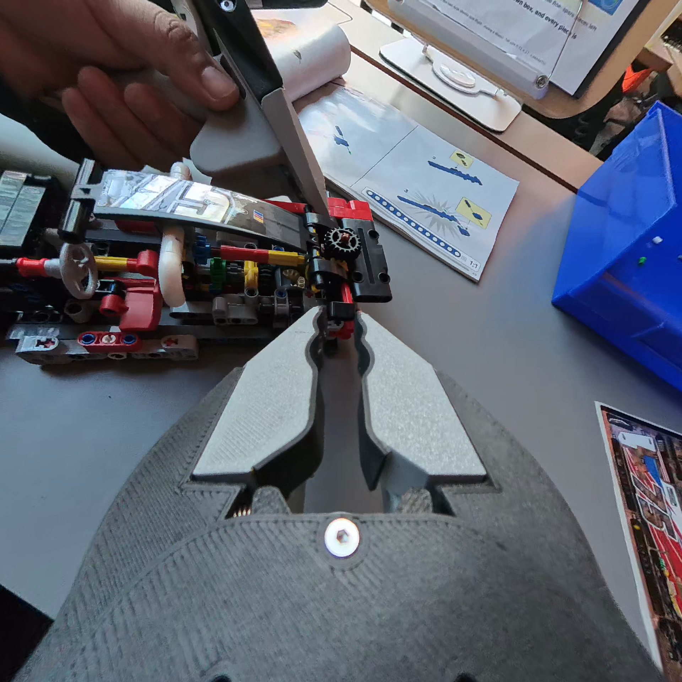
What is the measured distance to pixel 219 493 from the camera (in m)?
0.060

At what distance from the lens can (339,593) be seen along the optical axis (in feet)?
0.142

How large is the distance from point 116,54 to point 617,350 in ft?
1.367

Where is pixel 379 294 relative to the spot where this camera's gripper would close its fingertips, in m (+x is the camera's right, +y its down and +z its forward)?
(0.022, -0.012, 0.004)

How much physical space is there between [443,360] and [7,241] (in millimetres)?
229

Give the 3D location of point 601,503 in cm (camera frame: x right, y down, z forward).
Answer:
(17.3, 10.8, 19.0)

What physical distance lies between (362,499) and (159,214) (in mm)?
160

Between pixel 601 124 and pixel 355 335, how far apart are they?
189.4cm

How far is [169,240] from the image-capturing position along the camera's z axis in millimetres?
113

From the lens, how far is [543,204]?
14.17 inches

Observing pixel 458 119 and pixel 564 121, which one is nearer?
pixel 458 119

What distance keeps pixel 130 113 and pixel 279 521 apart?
20.8 cm

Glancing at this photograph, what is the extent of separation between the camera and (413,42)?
0.483 meters

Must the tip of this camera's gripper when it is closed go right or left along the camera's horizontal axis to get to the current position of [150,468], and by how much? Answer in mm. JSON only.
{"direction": "left", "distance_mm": 43}

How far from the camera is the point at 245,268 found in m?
0.153

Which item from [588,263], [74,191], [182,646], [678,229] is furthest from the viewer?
[678,229]

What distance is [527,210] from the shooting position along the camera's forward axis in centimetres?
34.0

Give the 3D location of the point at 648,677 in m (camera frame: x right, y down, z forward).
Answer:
(0.042, 0.046, 0.039)

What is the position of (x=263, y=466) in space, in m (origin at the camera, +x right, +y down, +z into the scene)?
(-0.018, 0.028, 0.065)

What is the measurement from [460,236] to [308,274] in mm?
193

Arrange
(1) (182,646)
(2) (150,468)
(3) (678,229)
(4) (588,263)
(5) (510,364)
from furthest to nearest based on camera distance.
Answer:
(3) (678,229)
(4) (588,263)
(5) (510,364)
(2) (150,468)
(1) (182,646)

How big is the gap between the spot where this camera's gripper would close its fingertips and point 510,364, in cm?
15.4

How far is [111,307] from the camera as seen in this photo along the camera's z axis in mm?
124

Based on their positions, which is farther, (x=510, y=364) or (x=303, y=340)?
(x=510, y=364)

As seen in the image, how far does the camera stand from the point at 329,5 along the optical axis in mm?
461

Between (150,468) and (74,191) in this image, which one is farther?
(74,191)

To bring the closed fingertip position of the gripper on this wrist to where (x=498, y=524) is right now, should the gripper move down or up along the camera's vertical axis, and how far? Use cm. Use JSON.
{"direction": "down", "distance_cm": 5.0}
